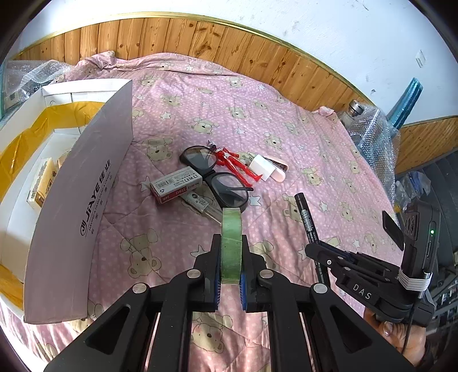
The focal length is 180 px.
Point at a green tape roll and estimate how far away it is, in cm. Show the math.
Pixel: (231, 231)
Endpoints: (221, 245), (241, 246)
Apparent size = sqrt((241 - 221)^2 + (246 - 245)^2) = 20 px
True size: about 1.0 cm
Depth = focal length * true size / apparent size = 180 * 1.0 / 20 = 9.0 cm
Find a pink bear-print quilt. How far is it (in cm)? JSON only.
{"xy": [186, 101], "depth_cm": 40.5}
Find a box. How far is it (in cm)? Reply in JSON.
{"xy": [175, 184], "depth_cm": 23.6}
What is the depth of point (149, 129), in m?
0.310
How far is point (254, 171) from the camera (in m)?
0.329
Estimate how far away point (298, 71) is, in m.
0.510
